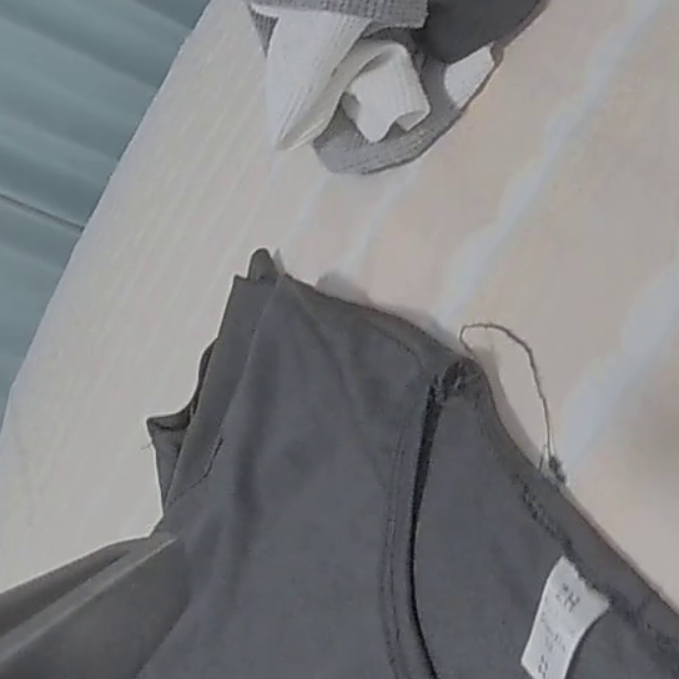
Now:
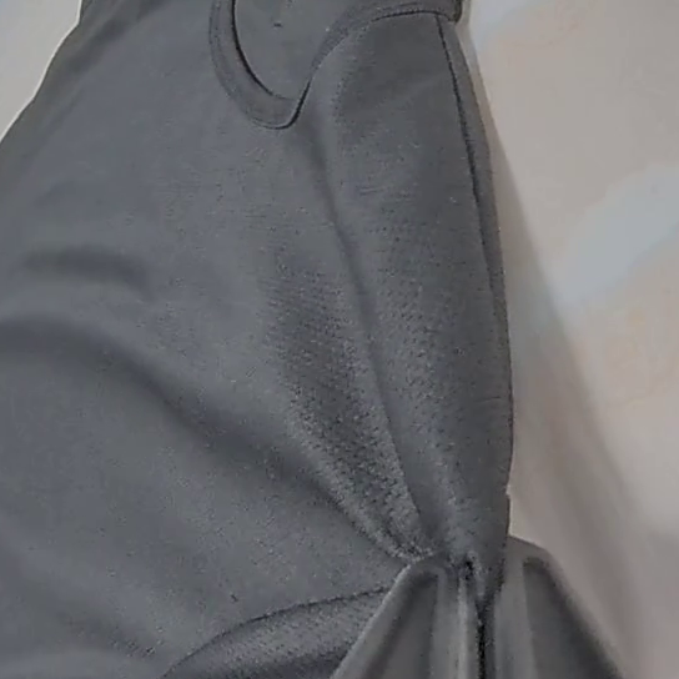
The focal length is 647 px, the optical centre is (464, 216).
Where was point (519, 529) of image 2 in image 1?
out of view
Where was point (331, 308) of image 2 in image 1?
out of view
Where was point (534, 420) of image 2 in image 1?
out of view
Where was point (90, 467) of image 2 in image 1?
out of view
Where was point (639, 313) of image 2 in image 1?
out of view
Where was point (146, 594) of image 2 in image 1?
out of view
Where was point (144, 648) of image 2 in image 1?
out of view
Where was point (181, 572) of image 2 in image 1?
out of view
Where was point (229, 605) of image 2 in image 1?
out of view
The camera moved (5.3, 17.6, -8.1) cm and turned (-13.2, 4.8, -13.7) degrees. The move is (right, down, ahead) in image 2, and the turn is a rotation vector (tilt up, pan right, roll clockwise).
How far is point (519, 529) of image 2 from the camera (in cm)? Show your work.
In image 1: out of view, so can't triangulate
Estimated depth ≈ 10.7 cm
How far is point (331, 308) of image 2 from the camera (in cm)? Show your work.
In image 1: out of view, so can't triangulate
Estimated depth ≈ 14.5 cm
